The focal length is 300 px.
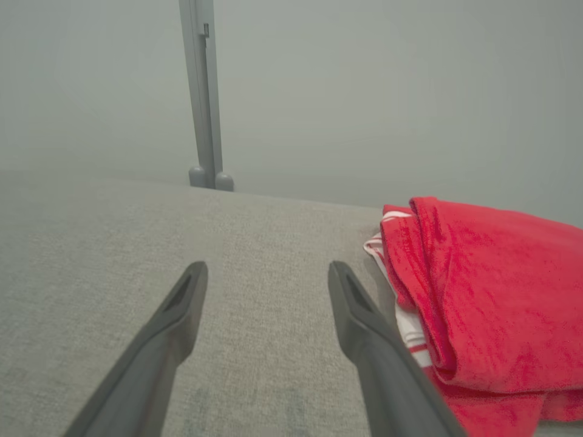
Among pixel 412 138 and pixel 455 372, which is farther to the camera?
pixel 412 138

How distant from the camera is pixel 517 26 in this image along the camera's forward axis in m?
0.452

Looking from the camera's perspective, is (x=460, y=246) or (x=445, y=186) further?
(x=445, y=186)

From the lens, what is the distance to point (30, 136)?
0.656 meters

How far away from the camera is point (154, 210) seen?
0.293 meters

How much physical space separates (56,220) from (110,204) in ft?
0.168

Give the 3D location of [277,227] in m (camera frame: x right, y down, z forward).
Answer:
(-0.014, 0.009, 0.288)

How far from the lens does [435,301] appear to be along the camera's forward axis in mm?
173

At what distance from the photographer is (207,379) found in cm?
15.4

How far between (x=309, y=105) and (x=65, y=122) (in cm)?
53.3

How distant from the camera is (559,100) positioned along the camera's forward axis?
493mm

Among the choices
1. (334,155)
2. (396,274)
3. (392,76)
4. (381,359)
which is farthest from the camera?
(334,155)

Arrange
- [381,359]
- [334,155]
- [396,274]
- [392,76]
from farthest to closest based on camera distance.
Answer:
1. [334,155]
2. [392,76]
3. [396,274]
4. [381,359]

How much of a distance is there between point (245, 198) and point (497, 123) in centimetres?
44.8

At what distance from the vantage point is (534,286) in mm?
188

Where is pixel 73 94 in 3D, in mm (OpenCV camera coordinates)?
(-450, -257, 592)

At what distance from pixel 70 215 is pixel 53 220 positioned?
15mm

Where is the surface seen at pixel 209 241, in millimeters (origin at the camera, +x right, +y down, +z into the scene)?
(-72, 20, 256)

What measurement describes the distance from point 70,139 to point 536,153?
3.022 ft

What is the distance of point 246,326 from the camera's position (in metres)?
0.186

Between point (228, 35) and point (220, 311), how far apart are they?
0.480 meters

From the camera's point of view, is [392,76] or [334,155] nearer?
[392,76]

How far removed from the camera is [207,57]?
0.531 meters
